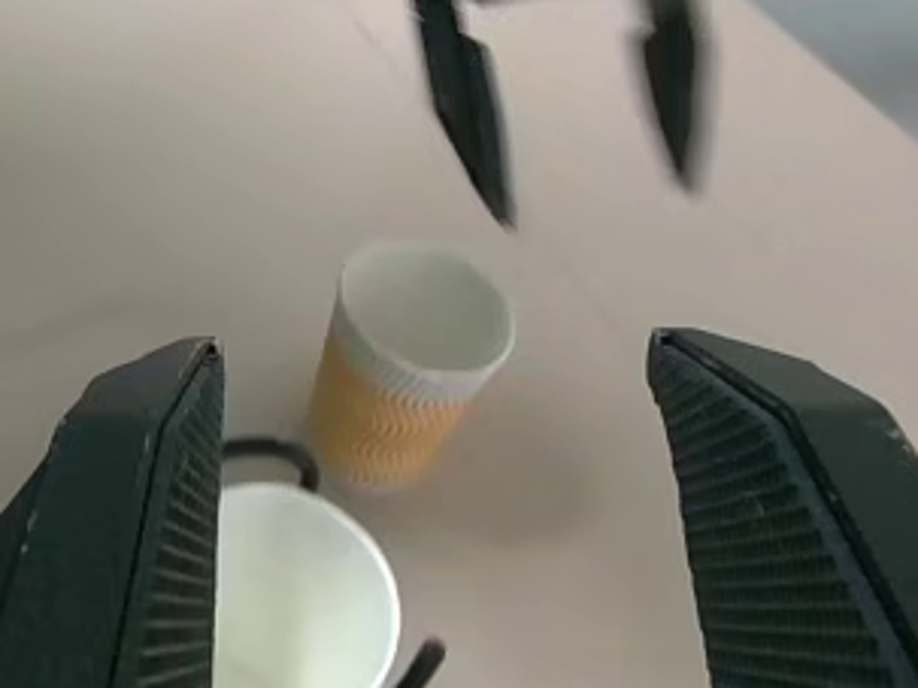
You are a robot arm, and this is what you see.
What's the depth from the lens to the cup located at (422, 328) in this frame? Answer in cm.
The camera is 45 centimetres from the cup located at (422, 328).
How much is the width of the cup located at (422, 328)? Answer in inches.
2 inches wide.
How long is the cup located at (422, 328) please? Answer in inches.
It's about 4 inches long.
